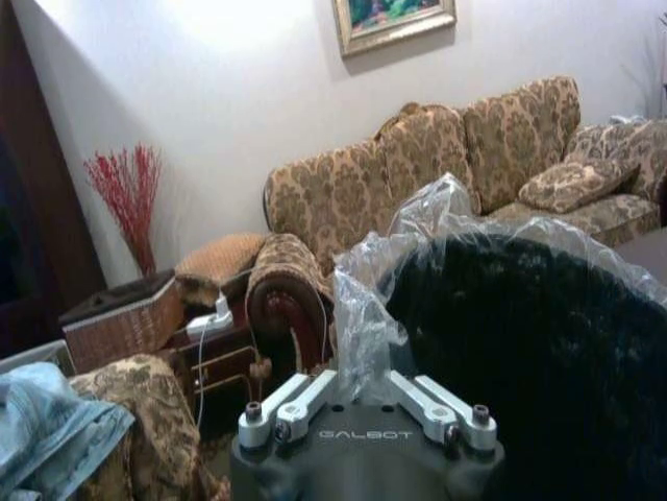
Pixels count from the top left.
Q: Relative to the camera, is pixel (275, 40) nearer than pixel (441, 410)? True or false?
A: False.
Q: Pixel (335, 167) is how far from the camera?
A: Around 2.07 m.
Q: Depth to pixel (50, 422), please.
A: Around 0.80 m.
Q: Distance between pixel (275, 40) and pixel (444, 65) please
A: Around 1.16 m.
